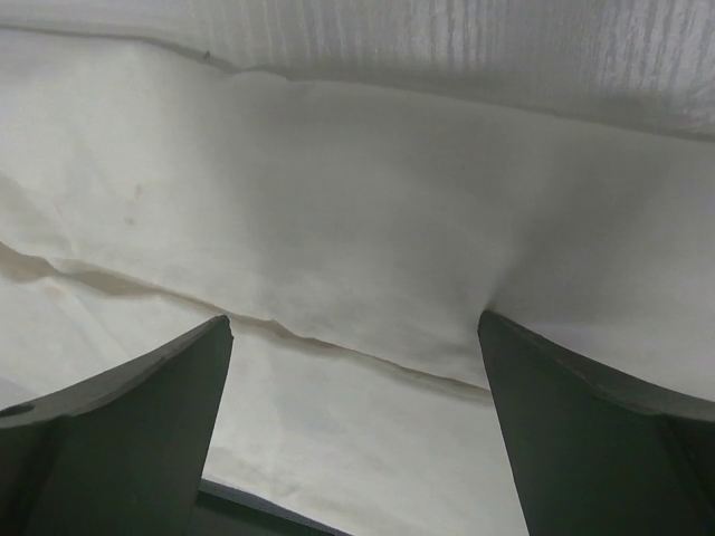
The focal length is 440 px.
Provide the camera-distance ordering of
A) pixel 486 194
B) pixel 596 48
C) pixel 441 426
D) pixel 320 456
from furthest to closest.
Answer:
pixel 320 456, pixel 441 426, pixel 486 194, pixel 596 48

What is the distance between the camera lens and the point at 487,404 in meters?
0.169

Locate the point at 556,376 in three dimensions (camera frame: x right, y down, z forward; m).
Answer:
(0.042, 0.022, 0.092)

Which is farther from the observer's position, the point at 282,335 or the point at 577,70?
the point at 282,335

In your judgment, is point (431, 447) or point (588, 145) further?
point (431, 447)

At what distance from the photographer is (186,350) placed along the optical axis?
112 millimetres

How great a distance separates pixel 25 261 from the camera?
225 millimetres

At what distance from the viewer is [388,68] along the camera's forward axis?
118 millimetres

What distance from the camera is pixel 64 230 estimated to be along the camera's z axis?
0.202 m

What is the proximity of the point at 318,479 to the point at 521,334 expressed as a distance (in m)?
0.168

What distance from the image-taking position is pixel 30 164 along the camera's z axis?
186 millimetres

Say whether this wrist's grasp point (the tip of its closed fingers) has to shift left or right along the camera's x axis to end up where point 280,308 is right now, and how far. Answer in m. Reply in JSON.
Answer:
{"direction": "left", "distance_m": 0.031}

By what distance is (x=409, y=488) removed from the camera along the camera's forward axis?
0.215 m

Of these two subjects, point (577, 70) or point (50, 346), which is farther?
point (50, 346)

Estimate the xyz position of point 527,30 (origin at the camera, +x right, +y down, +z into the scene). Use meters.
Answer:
(0.040, -0.058, 0.103)

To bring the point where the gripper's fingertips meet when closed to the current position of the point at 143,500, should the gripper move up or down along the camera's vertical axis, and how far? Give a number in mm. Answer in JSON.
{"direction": "down", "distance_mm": 29}

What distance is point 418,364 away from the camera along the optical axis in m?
0.171

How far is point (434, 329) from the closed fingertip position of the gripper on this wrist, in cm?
3.1

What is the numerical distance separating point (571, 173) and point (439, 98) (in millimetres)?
41

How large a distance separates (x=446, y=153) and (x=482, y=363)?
0.079 m

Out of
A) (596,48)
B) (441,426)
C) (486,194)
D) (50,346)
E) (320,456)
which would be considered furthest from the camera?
(50,346)

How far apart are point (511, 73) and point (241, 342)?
0.153 meters

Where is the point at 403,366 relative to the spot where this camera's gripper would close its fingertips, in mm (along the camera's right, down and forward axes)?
(19, 19, 24)

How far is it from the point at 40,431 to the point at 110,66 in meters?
0.133

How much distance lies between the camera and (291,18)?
0.120m

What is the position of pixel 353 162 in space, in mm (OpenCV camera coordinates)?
(-2, -35, 136)

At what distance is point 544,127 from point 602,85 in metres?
0.015
